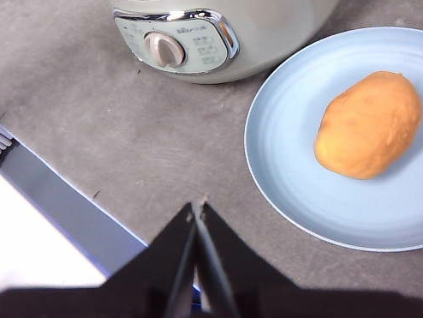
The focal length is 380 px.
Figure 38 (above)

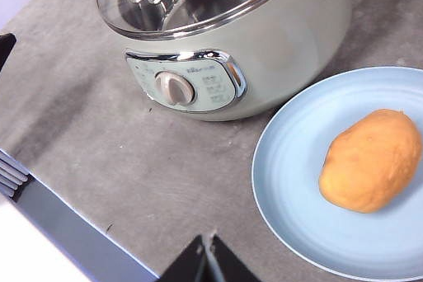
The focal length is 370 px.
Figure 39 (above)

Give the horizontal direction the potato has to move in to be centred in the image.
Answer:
left
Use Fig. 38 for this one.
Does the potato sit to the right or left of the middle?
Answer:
right
